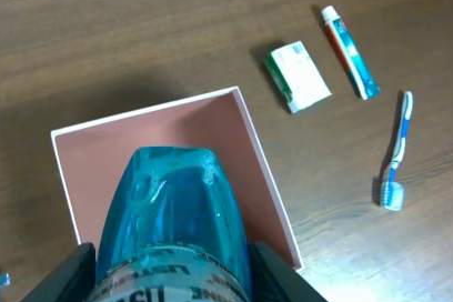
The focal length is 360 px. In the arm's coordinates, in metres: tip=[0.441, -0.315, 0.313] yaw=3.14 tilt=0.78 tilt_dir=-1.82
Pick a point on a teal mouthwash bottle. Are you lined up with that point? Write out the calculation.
Teal mouthwash bottle: at (173, 224)
Where the gripper would land if lowered straight down: (172, 261)
Gap right in the picture ≈ -0.003 m
Gap up in the picture ≈ 0.009 m
Picture right, in the arm's axes = (cos(yaw), sin(yaw)) = (cos(3.14), sin(3.14)) = (-1.000, 0.002)
Picture up, in the arm's axes = (-sin(yaw), cos(yaw)) = (-0.002, -1.000)
Move = gap right * picture right + gap up * picture up = -0.003 * (-1.000, 0.002) + 0.009 * (-0.002, -1.000) = (0.003, -0.009) m
New position = tip + move = (0.441, -0.315) + (0.003, -0.009) = (0.444, -0.324) m
Length of the move = sqrt(0.003^2 + (-0.009)^2) = 0.009 m
Lined up (within 0.02 m)? 0.009 < 0.02, so yes
